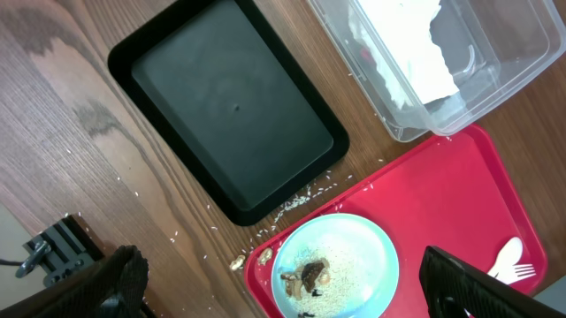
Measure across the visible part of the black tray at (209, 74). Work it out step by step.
True size ≈ 20.6 cm
Edge pixels: (170, 146), (289, 54)
Size in the image = √((289 − 170)² + (146 − 54)²) = 150 px
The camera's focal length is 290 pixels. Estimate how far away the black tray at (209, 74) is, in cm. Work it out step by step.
Depth = focal length × true size ÷ size in the image = 290 × 20.6 ÷ 150 = 39.8 cm
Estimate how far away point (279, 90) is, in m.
0.40
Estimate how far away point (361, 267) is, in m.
0.43
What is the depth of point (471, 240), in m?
0.45
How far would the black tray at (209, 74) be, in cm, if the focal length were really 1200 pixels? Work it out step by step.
Depth = focal length × true size ÷ size in the image = 1200 × 20.6 ÷ 150 = 164.8 cm
